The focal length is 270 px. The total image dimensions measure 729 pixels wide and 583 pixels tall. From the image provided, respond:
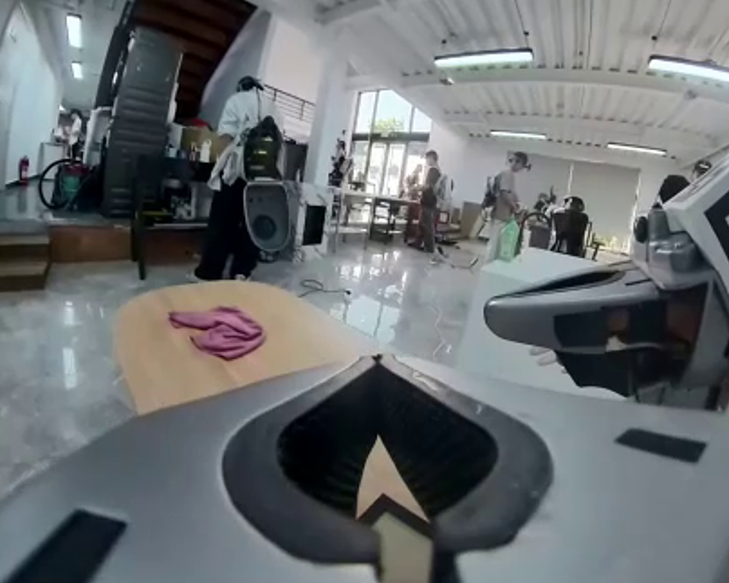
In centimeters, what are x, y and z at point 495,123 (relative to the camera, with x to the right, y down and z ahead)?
(241.7, -294.9, 399.3)

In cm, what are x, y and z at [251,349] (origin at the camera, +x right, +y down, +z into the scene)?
(-22.5, 12.2, 53.8)

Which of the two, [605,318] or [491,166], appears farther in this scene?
[491,166]

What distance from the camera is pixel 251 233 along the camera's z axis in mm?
1521

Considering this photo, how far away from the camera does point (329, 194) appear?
8.575 feet

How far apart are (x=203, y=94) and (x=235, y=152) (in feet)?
8.708

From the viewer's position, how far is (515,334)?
15.7 centimetres

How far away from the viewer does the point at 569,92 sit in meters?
2.626

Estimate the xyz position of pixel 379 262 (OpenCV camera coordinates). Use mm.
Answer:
(173, -320, 3050)

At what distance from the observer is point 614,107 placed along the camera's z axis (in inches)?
99.57

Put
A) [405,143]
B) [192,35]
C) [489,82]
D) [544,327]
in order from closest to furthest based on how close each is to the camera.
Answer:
1. [544,327]
2. [192,35]
3. [489,82]
4. [405,143]

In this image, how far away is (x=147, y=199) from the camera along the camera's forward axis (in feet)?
6.193

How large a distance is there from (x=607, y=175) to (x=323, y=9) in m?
5.193

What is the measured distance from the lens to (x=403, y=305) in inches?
79.12

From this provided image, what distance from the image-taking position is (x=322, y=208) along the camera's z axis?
8.524ft

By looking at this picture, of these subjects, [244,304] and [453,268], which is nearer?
[244,304]

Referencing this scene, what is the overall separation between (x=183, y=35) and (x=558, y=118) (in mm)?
5625

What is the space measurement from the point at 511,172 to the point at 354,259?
2.173 m

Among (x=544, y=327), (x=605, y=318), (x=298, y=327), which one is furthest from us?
(x=298, y=327)

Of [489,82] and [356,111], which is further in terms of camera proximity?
[356,111]

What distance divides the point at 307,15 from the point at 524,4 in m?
2.182

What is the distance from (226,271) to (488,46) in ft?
11.829

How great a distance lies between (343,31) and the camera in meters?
2.249
